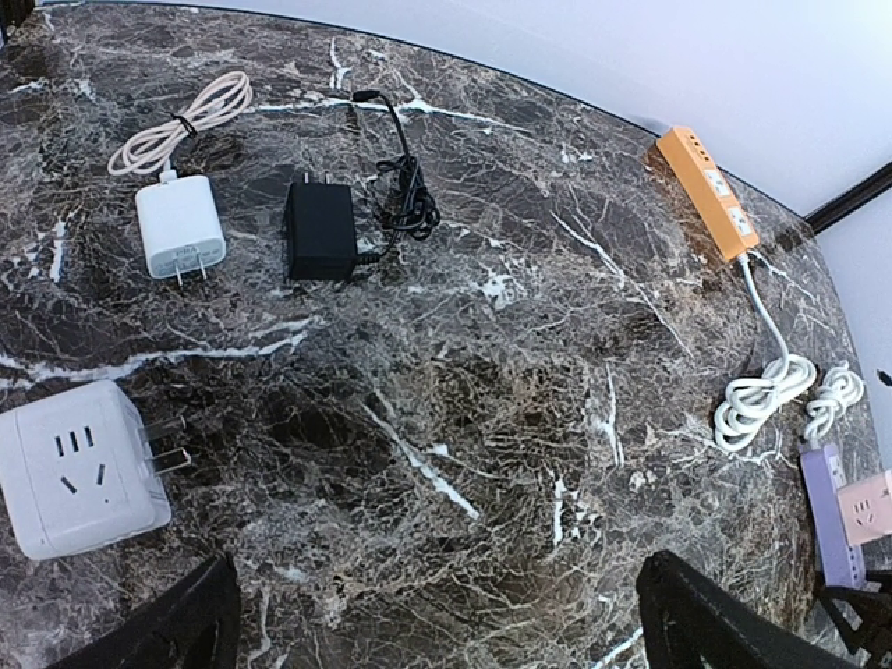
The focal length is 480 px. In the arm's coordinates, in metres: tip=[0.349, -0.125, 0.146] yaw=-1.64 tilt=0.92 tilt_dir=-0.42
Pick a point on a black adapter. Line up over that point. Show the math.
Black adapter: at (321, 229)
Going straight down, the gripper lands at: (328, 561)
Gap right in the image ≈ -0.020 m
Gap up in the image ≈ 0.161 m
Image right, in the arm's axes = (cos(yaw), sin(yaw)) = (cos(-1.64), sin(-1.64)) = (-0.069, -0.998)
Image up, in the arm's axes = (-sin(yaw), cos(yaw)) = (0.998, -0.069)
Move = gap right × image right + gap up × image up = -0.020 × (-0.069, -0.998) + 0.161 × (0.998, -0.069) = (0.162, 0.009) m
Target = tip + move = (0.349, -0.125) + (0.162, 0.009) = (0.511, -0.116) m
Length of the move = √(0.162² + 0.009²) = 0.162 m
Lined up already (within 0.02 m)? 0.162 ≥ 0.02, so no
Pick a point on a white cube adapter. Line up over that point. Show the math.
White cube adapter: at (81, 484)
Going straight down, the gripper lands at: (328, 561)
Gap right in the image ≈ -0.103 m
Gap up in the image ≈ 0.019 m
Image right, in the arm's axes = (cos(yaw), sin(yaw)) = (cos(-1.64), sin(-1.64)) = (-0.069, -0.998)
Image up, in the arm's axes = (-sin(yaw), cos(yaw)) = (0.998, -0.069)
Move = gap right × image right + gap up × image up = -0.103 × (-0.069, -0.998) + 0.019 × (0.998, -0.069) = (0.026, 0.101) m
Target = tip + move = (0.349, -0.125) + (0.026, 0.101) = (0.375, -0.024) m
Length of the move = √(0.026² + 0.101²) = 0.104 m
Lined up already (within 0.02 m)? 0.104 ≥ 0.02, so no
